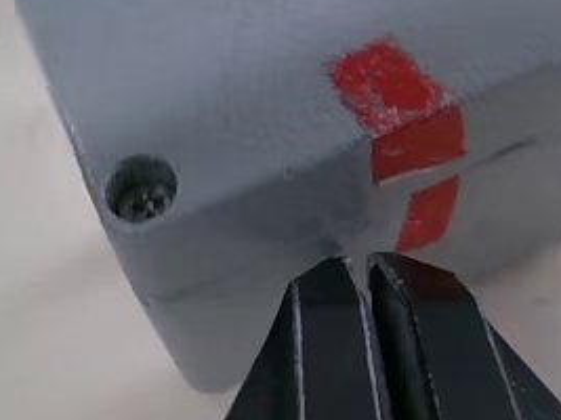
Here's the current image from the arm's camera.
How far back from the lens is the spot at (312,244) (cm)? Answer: approx. 9.2 centimetres
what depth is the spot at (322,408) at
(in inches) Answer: approx. 2.8 inches
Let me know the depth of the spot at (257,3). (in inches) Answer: approx. 3.4 inches
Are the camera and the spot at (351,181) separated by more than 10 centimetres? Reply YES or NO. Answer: NO
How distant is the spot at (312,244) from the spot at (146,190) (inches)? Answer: approx. 0.9 inches
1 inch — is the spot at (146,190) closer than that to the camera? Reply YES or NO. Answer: NO
